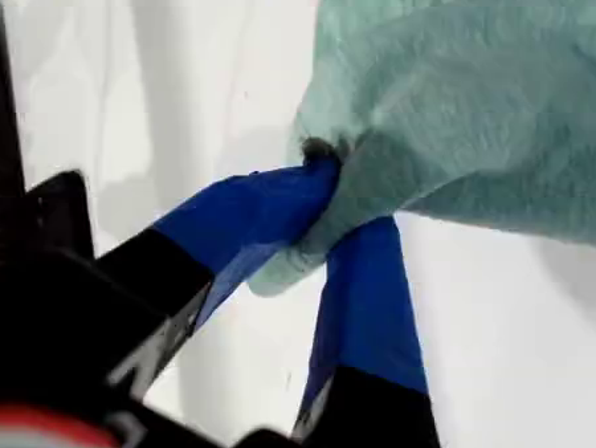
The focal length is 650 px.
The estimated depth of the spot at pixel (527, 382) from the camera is 25.2 centimetres.
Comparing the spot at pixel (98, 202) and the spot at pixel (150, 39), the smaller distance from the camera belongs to the spot at pixel (150, 39).
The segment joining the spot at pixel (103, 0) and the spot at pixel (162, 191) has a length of 15.0 centimetres.
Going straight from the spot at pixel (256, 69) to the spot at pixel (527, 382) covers 21.5 centimetres.
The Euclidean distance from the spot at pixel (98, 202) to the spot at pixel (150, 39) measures 14.8 centimetres.
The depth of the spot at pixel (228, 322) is 43.4 centimetres.
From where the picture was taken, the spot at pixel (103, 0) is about 48.4 centimetres away.
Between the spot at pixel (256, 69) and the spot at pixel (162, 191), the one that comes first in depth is the spot at pixel (256, 69).
